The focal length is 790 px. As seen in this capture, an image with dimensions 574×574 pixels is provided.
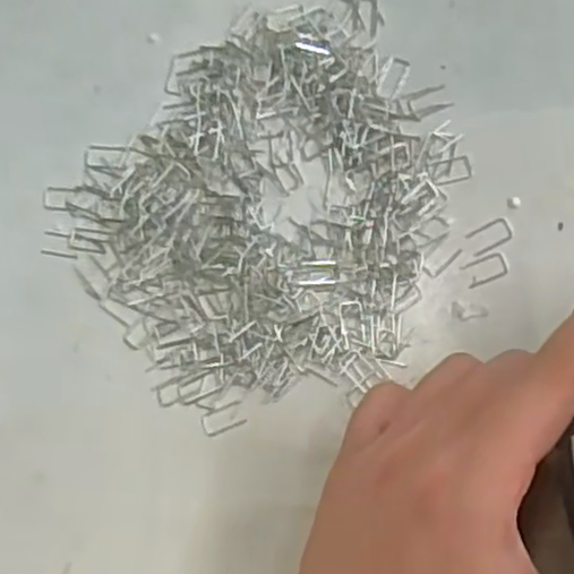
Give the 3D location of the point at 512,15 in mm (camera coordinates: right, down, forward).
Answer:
(84, -99, 305)

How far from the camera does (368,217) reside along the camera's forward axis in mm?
294

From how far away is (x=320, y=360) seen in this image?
0.934ft

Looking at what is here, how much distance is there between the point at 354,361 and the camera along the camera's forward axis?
0.927 ft

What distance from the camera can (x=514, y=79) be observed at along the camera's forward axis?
0.978ft

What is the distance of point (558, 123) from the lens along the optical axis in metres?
0.290

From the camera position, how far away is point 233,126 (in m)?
0.314

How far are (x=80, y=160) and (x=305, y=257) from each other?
9.8 centimetres

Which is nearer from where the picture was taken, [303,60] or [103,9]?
[303,60]

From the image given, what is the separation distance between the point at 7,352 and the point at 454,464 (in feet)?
0.608

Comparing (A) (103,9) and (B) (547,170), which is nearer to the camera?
(B) (547,170)

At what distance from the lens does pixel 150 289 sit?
12.16 inches

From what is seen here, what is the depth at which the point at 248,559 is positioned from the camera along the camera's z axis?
271mm

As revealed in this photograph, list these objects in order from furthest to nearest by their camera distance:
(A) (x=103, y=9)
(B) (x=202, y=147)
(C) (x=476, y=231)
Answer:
1. (A) (x=103, y=9)
2. (B) (x=202, y=147)
3. (C) (x=476, y=231)

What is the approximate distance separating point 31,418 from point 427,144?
17.8cm

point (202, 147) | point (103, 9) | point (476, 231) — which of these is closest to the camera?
point (476, 231)

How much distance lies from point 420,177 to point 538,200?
1.71 inches

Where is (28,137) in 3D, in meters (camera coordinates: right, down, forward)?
(-0.099, -0.056, 0.336)

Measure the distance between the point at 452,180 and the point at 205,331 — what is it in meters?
0.106

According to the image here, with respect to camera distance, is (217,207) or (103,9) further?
(103,9)

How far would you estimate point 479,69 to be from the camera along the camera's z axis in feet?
0.992

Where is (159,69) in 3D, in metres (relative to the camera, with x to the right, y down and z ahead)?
(-0.048, -0.082, 0.331)

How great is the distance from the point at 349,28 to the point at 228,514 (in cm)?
18.6
